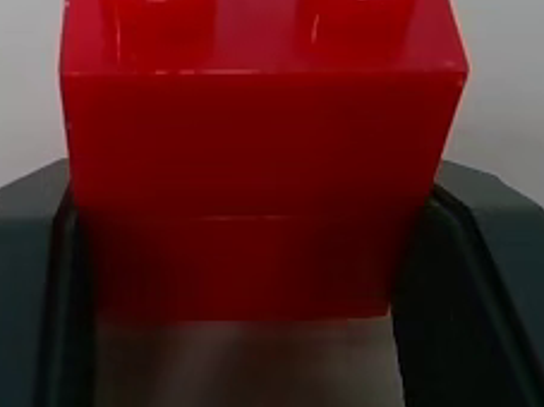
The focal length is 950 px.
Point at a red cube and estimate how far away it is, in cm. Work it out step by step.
Pixel: (262, 53)
Opposite edges: (60, 73), (468, 67)
Size in pixels = √((468 − 60)² + (73 − 67)²) = 408 px
Real size ≈ 3.1 cm
Distance from the camera = focal length × real size / size in pixels = 950 × 3.1 / 408 = 7.2 cm
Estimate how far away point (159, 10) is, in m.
0.071
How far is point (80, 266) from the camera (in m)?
0.079
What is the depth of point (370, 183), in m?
0.079
